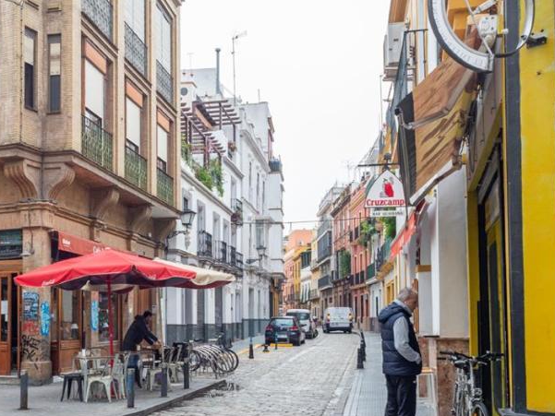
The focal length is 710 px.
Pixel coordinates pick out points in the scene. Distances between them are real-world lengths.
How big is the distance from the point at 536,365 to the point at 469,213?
5.07 metres

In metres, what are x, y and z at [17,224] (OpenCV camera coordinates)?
(-6.13, 0.36, 16.19)

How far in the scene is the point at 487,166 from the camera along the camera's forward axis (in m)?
8.06

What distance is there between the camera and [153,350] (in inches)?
638

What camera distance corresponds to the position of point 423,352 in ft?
47.8

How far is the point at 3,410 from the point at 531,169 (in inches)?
372

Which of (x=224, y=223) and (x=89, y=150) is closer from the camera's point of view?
(x=89, y=150)

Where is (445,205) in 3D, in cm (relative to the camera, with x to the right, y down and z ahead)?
(234, -1, 1068)

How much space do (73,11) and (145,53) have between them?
566 centimetres

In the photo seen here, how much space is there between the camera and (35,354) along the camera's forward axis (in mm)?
15707

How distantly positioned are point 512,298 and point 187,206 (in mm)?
25029

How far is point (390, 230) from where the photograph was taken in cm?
2259

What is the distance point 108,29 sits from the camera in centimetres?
1991

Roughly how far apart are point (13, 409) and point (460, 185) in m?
7.94

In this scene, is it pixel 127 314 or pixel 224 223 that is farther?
pixel 224 223

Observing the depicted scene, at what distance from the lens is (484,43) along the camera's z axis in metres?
5.63

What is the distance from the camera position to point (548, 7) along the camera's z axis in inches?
210

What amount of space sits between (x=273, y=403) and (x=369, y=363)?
10.9 meters

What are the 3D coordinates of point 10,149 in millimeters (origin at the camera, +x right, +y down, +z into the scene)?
(-6012, -1341, 15610)

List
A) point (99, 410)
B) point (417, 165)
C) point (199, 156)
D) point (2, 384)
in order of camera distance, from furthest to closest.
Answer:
point (199, 156) > point (2, 384) > point (99, 410) > point (417, 165)

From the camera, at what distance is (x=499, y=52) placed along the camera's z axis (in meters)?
5.50

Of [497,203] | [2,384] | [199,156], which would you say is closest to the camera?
[497,203]

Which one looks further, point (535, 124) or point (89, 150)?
point (89, 150)
